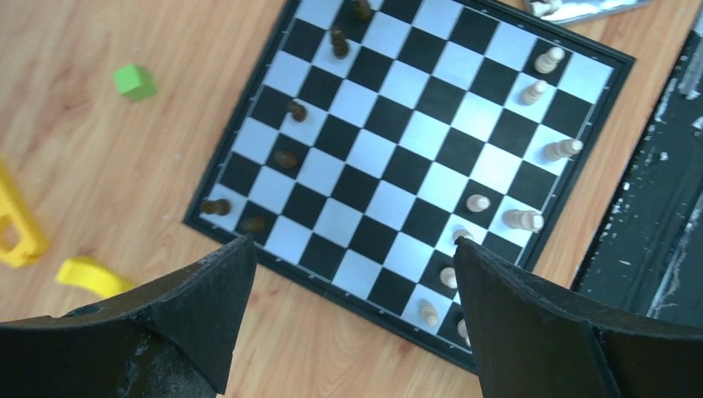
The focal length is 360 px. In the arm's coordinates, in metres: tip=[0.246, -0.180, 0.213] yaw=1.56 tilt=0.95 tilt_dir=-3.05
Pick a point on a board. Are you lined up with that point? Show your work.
Board: pixel (418, 134)
Where the gripper would land if lowered vertically: (380, 231)
Offset right in the picture ≈ 0.034 m
Offset up in the picture ≈ 0.089 m
Picture right, in the arm's axes = (cos(yaw), sin(yaw)) = (cos(1.56), sin(1.56)) = (0.011, 1.000)
Picture up, in the arm's axes = (-sin(yaw), cos(yaw)) = (-1.000, 0.011)
Move = offset right · picture right + offset up · picture up = 0.034 · (0.011, 1.000) + 0.089 · (-1.000, 0.011) = (-0.089, 0.035) m
Target = tip + move = (0.246, -0.180) + (-0.089, 0.035) = (0.157, -0.145) m
Distance to move = √((-0.089)² + 0.035²) = 0.096 m
Lined up (within 0.02 m)? 0.096 ≥ 0.02, so no
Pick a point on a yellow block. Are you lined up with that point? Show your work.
Yellow block: pixel (84, 274)
Where the gripper would land if lowered vertically: (380, 231)
Offset right in the picture ≈ -0.303 m
Offset up in the picture ≈ -0.049 m
Picture right, in the arm's axes = (cos(yaw), sin(yaw)) = (cos(1.56), sin(1.56)) = (0.011, 1.000)
Picture up, in the arm's axes = (-sin(yaw), cos(yaw)) = (-1.000, 0.011)
Move = offset right · picture right + offset up · picture up = -0.303 · (0.011, 1.000) + (-0.049) · (-1.000, 0.011) = (0.046, -0.304) m
Target = tip + move = (0.246, -0.180) + (0.046, -0.304) = (0.292, -0.484) m
Distance to move = √(0.046² + (-0.304)²) = 0.307 m
Lined up (within 0.02 m)? 0.307 ≥ 0.02, so no
